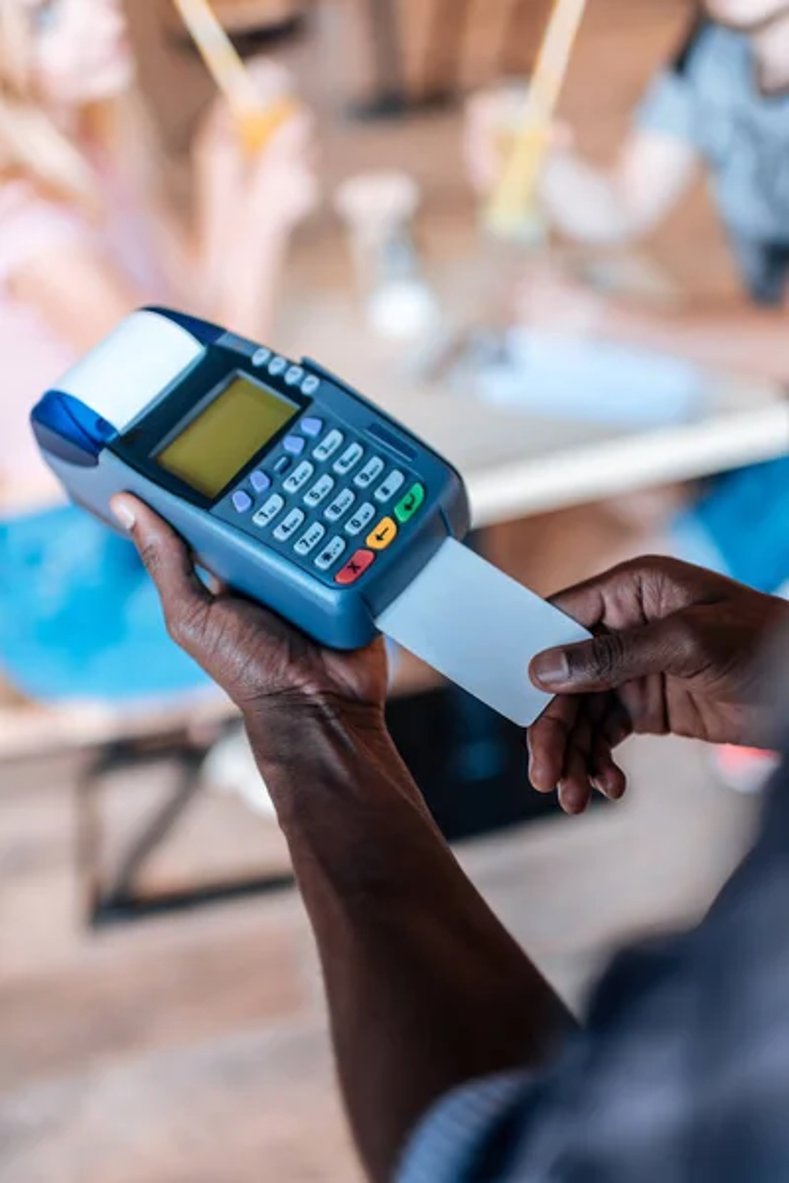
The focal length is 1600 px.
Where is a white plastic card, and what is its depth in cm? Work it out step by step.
Location: (480, 629)
Edge pixels: (413, 582), (549, 695)
Apparent size = √((549 − 413)² + (695 − 582)²) = 177 px
Real size ≈ 6.5 cm
Distance = focal length × real size ÷ apparent size = 1600 × 6.5 ÷ 177 = 58.8 cm
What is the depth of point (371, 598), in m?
0.58
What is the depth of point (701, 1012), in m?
0.40
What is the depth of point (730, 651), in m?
0.57
